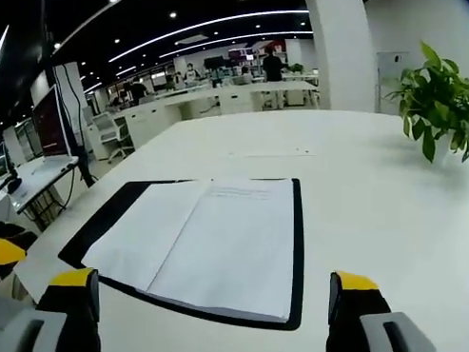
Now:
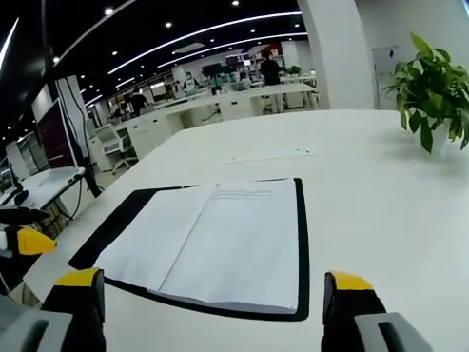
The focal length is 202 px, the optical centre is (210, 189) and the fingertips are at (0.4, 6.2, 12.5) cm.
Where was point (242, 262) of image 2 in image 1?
[234, 264]
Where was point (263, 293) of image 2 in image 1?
[255, 299]
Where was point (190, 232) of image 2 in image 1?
[182, 229]
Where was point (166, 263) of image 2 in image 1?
[156, 261]
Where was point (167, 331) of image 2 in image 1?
[156, 334]
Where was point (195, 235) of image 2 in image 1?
[187, 233]
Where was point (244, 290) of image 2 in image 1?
[235, 294]
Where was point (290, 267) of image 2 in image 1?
[284, 273]
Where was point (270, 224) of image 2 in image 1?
[265, 225]
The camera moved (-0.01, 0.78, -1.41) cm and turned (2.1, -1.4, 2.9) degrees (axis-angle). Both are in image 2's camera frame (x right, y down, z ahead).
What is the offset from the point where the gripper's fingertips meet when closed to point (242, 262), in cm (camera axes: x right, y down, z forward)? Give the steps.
In image 1: (234, 264)
Lens distortion: small
Corrected for the turn = (234, 264) rotated by (-2.1, 1.4, -2.9) degrees = (243, 271)
Disparity in y = 271 - 262 = 9 px, too small to triangulate
Depth ≈ 26.8 cm
Right of the camera ≈ 4.4 cm
Down from the camera ≈ 10.3 cm
From the fingertips = (right, down, depth) - fingertips = (4.4, 10.3, 26.8) - (0.4, 6.2, 12.5) = (4.0, 4.1, 14.3) cm
Would closing now pinch that exact spot? no
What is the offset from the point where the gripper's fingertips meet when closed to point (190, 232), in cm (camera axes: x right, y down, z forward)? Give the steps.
In image 1: (182, 229)
Lens distortion: small
Corrected for the turn = (182, 229) rotated by (-2.1, 1.4, -2.9) degrees = (189, 238)
Disparity in y = 238 - 232 = 6 px, too small to triangulate
Depth ≈ 35.8 cm
Right of the camera ≈ -3.6 cm
Down from the camera ≈ 7.9 cm
From the fingertips = (right, down, depth) - fingertips = (-3.6, 7.9, 35.8) - (0.4, 6.2, 12.5) = (-4.0, 1.7, 23.3) cm
Would closing now pinch that exact spot? no
